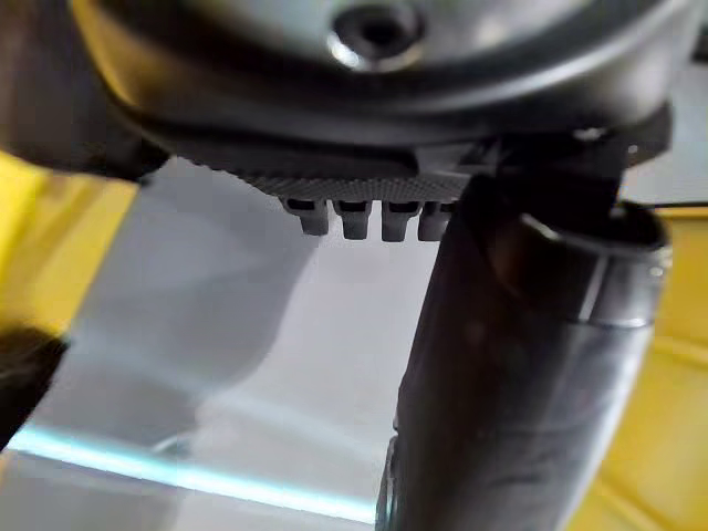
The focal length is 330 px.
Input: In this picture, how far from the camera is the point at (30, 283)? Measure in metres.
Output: 0.295
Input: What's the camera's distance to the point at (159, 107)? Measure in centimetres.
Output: 4.7
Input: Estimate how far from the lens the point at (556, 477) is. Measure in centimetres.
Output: 5.3
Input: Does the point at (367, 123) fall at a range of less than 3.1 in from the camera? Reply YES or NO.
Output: YES
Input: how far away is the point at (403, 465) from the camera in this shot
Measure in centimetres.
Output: 6.9
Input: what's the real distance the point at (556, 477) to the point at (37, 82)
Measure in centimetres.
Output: 27.2
